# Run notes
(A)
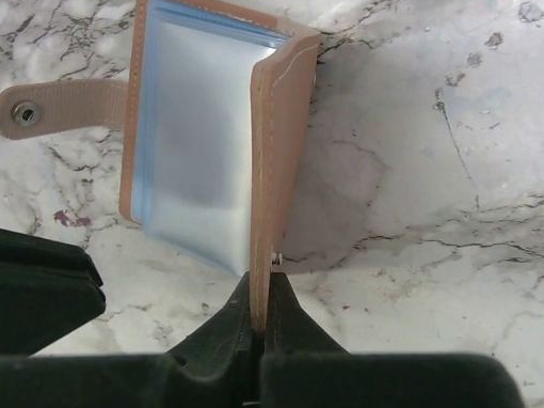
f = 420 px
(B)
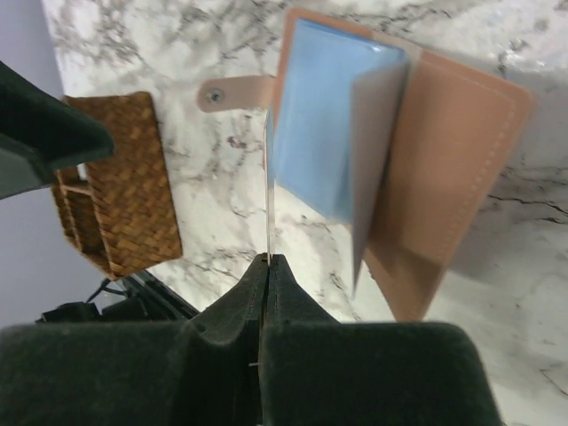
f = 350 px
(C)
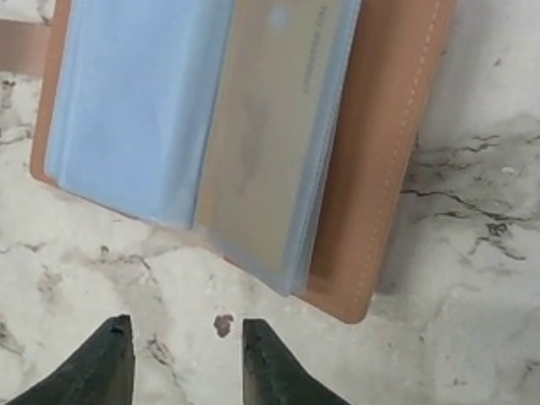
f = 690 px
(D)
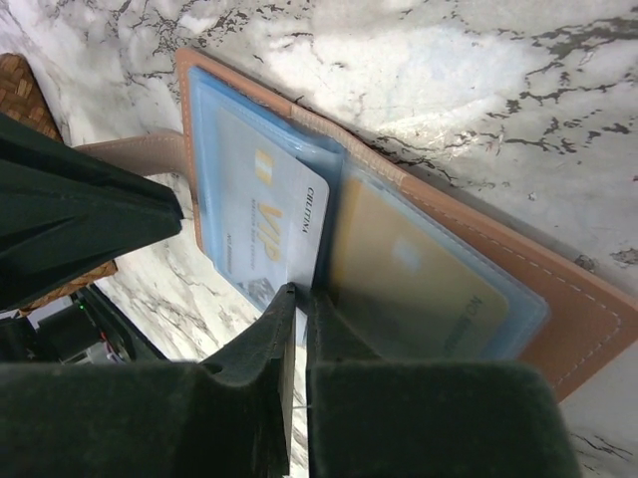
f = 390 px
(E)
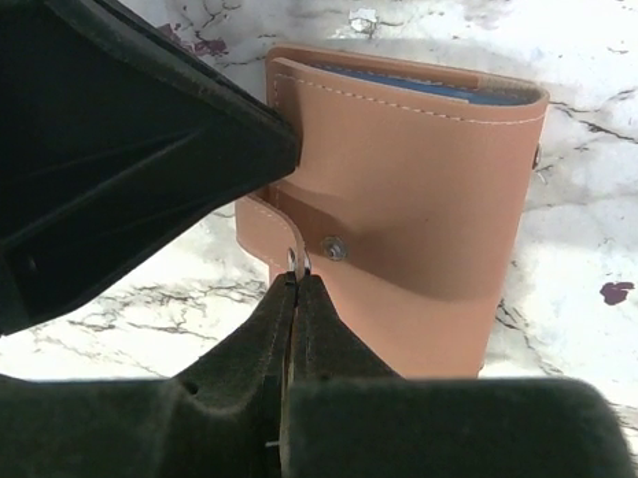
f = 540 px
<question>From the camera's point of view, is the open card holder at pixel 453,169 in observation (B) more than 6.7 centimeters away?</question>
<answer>yes</answer>
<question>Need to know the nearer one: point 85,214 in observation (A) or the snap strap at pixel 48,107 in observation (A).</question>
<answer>Should be the snap strap at pixel 48,107 in observation (A).</answer>
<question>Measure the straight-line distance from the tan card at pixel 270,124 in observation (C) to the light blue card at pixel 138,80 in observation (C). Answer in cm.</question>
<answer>Best guess: 6.6 centimeters.</answer>
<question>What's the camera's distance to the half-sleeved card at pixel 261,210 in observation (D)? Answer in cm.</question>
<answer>Approximately 13.8 centimeters.</answer>
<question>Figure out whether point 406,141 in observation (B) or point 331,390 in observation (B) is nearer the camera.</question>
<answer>Looks like point 331,390 in observation (B).</answer>
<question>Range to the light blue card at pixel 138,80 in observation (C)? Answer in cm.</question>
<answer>I'd estimate 25.1 centimeters.</answer>
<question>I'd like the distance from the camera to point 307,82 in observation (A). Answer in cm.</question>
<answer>It's about 14.7 centimeters away.</answer>
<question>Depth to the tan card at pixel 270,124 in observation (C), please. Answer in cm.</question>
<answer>About 21.1 centimeters from the camera.</answer>
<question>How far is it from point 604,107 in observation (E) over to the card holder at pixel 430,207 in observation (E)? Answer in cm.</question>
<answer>4.8 centimeters</answer>
